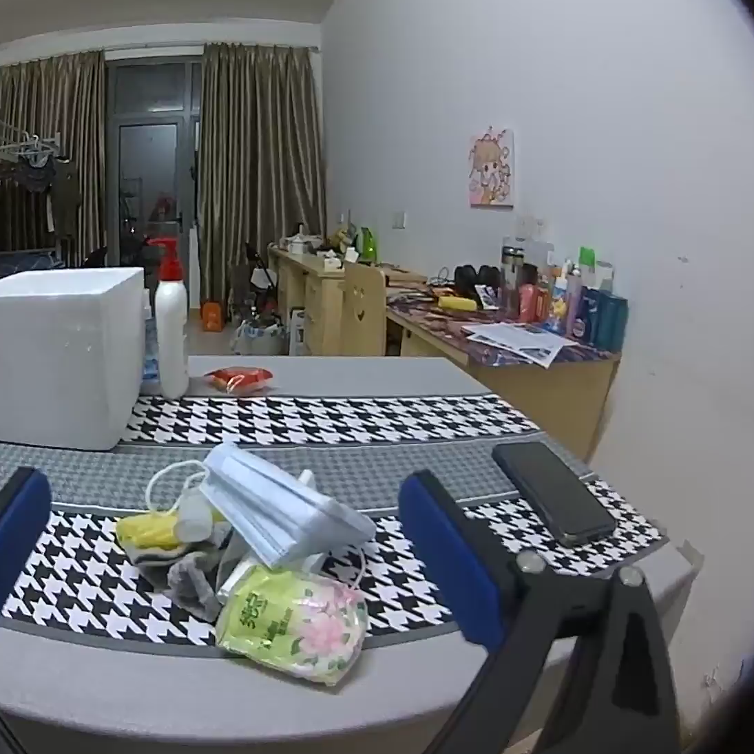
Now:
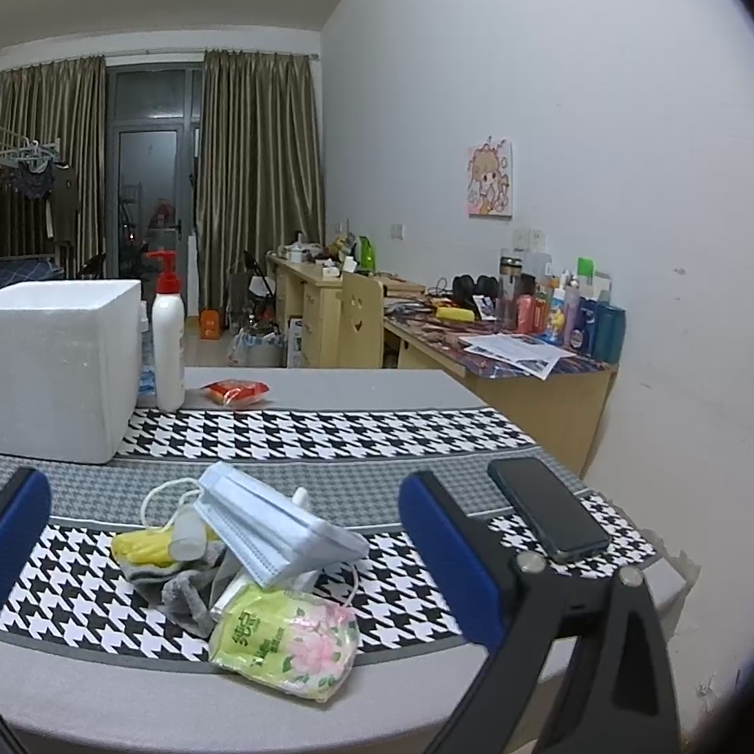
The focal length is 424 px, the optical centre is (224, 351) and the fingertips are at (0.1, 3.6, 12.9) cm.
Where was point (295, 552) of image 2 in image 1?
[303, 531]
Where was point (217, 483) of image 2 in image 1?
[223, 463]
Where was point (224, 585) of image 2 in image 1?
[231, 567]
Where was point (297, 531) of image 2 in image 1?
[304, 510]
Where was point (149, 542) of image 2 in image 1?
[154, 525]
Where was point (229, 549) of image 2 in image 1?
[236, 531]
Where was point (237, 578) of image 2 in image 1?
[244, 559]
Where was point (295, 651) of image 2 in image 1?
[303, 632]
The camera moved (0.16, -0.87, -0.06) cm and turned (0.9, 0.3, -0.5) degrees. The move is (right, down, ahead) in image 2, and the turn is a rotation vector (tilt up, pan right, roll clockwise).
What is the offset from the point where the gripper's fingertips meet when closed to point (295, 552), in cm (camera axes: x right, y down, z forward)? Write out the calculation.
Same point in image 1: (303, 531)
Lens distortion: too large to triangulate
Estimated depth ≈ 20.4 cm
Right of the camera ≈ 3.8 cm
Down from the camera ≈ 10.7 cm
Offset = (right, down, depth) - fingertips = (3.8, 10.7, 20.4) - (0.1, 3.6, 12.9) = (3.7, 7.1, 7.5) cm
Would closing now pinch that exact spot? no
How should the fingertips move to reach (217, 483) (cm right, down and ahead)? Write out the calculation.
Same point in image 1: (223, 463)
Lens distortion: too large to triangulate
Estimated depth ≈ 25.1 cm
Right of the camera ≈ -0.4 cm
Down from the camera ≈ 8.1 cm
Offset = (right, down, depth) - fingertips = (-0.4, 8.1, 25.1) - (0.1, 3.6, 12.9) = (-0.5, 4.5, 12.2) cm
Would closing now pinch that exact spot? no
